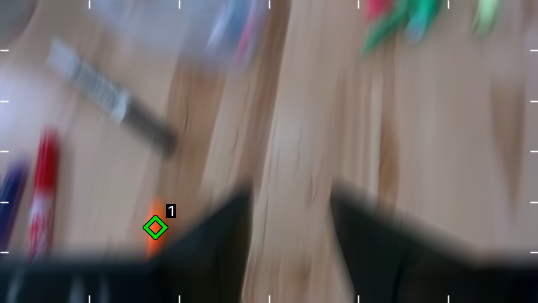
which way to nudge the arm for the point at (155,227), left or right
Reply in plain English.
Left, as far as I can tell.
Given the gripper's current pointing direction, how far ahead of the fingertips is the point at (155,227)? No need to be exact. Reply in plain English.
6 centimeters ahead.
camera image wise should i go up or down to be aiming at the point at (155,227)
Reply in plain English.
Head down to aim at the point at (155,227).
